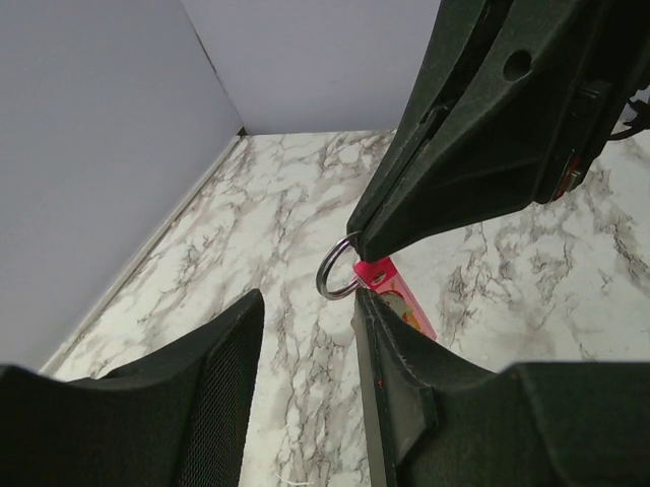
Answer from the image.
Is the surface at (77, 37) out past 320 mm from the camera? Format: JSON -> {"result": true}
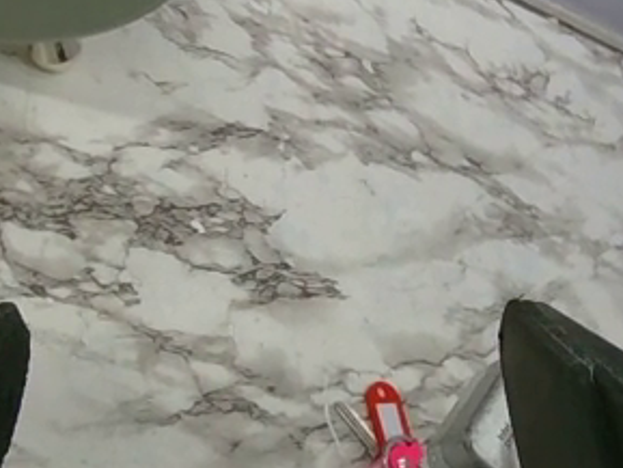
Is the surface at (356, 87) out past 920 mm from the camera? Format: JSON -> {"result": false}
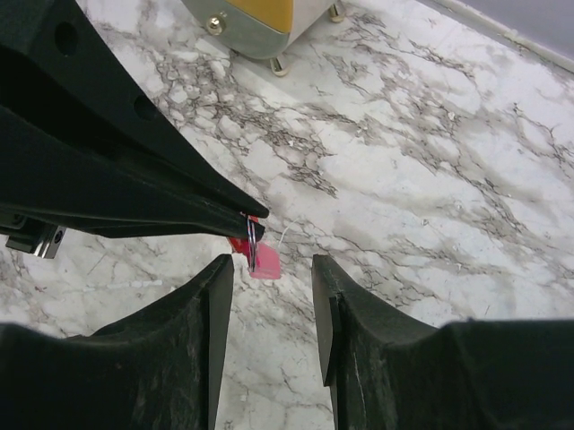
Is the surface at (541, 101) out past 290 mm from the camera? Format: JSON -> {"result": true}
